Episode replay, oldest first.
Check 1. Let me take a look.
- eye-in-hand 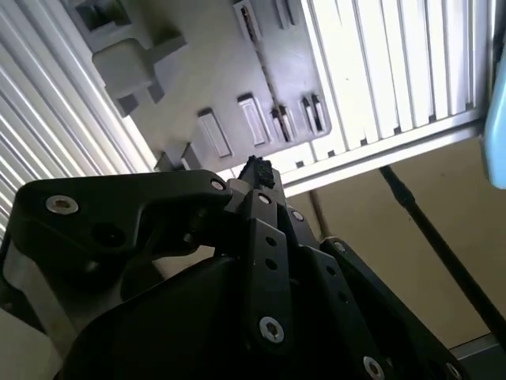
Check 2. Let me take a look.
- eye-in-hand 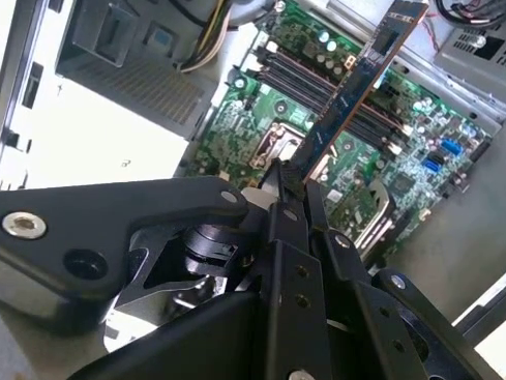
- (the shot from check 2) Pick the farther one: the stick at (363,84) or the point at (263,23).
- the point at (263,23)
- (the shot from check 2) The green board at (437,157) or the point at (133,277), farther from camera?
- the green board at (437,157)
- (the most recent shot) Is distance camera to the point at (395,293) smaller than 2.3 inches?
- no
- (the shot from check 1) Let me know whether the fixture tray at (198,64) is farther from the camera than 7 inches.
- yes
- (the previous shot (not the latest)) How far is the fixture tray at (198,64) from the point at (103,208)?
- roughly 10.9 inches
